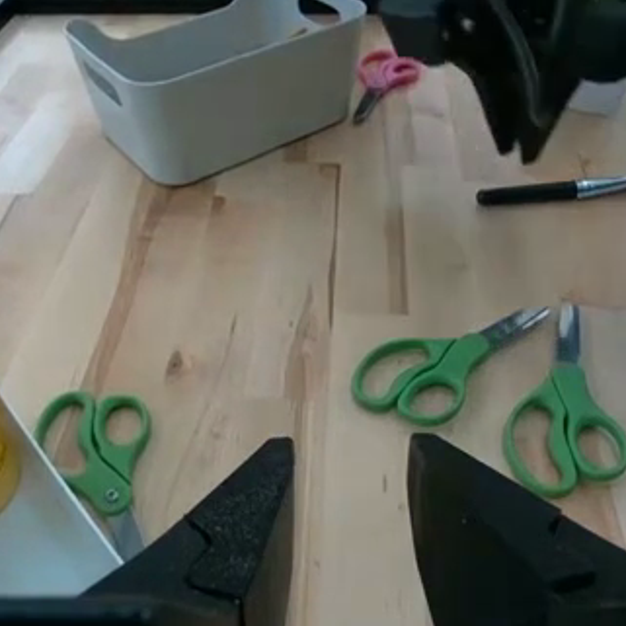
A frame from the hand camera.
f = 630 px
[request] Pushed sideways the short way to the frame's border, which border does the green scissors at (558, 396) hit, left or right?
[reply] right
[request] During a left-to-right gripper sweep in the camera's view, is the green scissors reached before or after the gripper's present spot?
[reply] after
